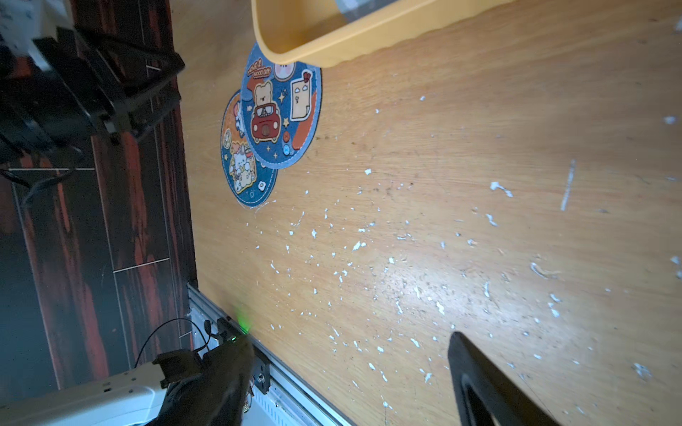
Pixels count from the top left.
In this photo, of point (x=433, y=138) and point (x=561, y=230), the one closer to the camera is point (x=561, y=230).
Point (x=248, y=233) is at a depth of 42.9 cm.
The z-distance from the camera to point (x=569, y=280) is 16.1 cm.
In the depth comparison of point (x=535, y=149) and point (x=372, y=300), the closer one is point (x=535, y=149).
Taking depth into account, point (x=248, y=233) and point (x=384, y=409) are 32.0 cm apart.
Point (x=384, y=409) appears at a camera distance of 27.9 cm.
